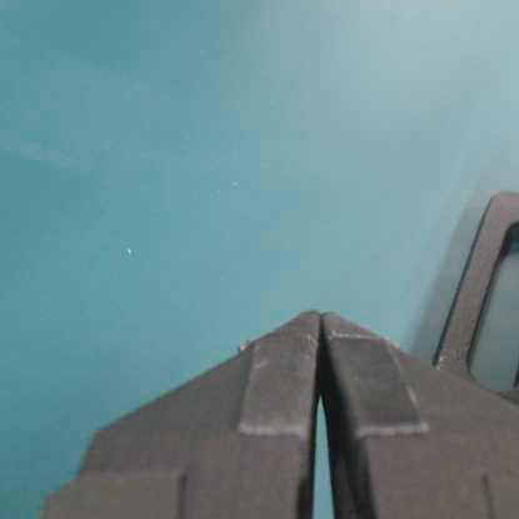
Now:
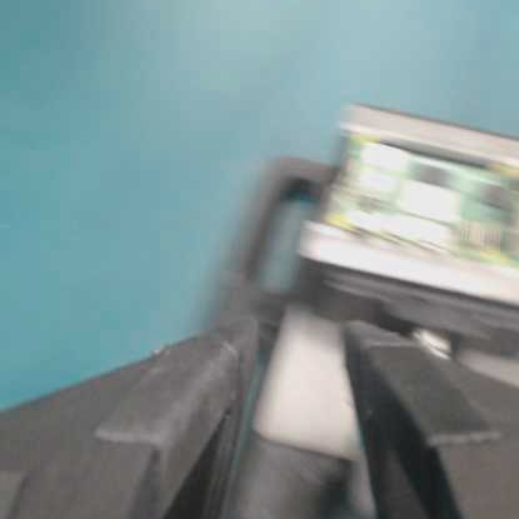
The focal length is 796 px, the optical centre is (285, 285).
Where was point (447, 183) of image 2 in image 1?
out of view
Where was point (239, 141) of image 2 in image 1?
[449, 168]
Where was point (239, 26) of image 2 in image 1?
[447, 18]
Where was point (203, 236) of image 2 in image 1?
[401, 297]
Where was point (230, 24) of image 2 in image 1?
[436, 14]
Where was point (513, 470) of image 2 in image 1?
on the gripper
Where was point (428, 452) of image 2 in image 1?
on the gripper
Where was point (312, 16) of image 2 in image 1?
out of view
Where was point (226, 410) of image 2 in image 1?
on the gripper
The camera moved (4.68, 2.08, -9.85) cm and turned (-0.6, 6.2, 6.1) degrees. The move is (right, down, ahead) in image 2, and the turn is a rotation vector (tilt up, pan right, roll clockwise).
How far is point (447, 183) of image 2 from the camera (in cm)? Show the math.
In image 1: out of view, so can't triangulate
Depth by eye ≈ 31.9 cm
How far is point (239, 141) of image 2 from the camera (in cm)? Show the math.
In image 1: (449, 168)
Lens distortion: small
With the camera's turn undone = (449, 168) rotated by (0.6, -6.2, -6.1) degrees = (348, 149)
Parallax in x = 348 − 239 = 109 px
Pixels from centre = 348 − 285 = 63 px
Depth = (focal length × move right − pixels from centre × move ahead) / parallax = (796 × 4.68 − 63 × (-9.85)) / 109 = (3725.28 − (-620.55)) / 109 = 4345.83 / 109 = 39.9 cm
